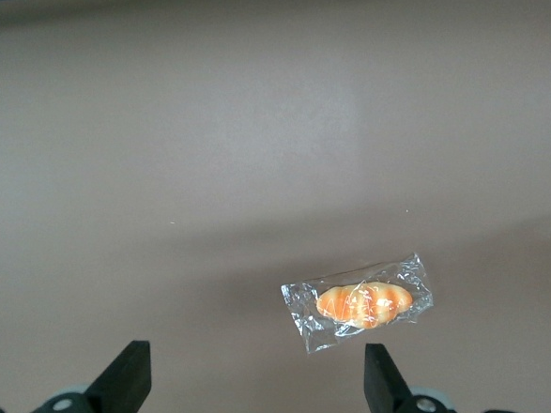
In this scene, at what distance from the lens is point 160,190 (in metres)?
0.51

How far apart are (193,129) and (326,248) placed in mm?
248

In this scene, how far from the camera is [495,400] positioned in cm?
54.1

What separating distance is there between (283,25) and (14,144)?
400mm

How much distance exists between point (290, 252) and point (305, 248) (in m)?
0.02

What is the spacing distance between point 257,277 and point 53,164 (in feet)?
1.06

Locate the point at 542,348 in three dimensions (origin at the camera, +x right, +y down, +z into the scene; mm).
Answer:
(400, 213, 532)

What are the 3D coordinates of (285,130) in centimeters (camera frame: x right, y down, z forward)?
(1.4, -10.3, 50.1)

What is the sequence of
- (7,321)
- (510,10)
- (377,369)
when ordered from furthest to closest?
(7,321) > (510,10) > (377,369)

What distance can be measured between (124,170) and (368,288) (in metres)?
0.37

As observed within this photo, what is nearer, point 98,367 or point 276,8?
point 276,8

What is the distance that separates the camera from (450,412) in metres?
0.10

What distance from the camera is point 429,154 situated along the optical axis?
50.2 centimetres

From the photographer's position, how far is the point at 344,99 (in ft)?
1.63

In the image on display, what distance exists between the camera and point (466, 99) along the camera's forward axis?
19.44 inches

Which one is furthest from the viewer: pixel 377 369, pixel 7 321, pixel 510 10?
pixel 7 321

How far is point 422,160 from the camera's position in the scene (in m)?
0.50

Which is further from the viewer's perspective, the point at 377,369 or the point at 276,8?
the point at 276,8

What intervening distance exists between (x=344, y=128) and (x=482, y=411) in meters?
0.48

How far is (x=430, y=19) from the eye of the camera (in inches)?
19.04

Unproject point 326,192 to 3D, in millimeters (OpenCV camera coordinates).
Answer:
(71, -19, 509)

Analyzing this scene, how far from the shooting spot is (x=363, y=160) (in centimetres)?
50.4
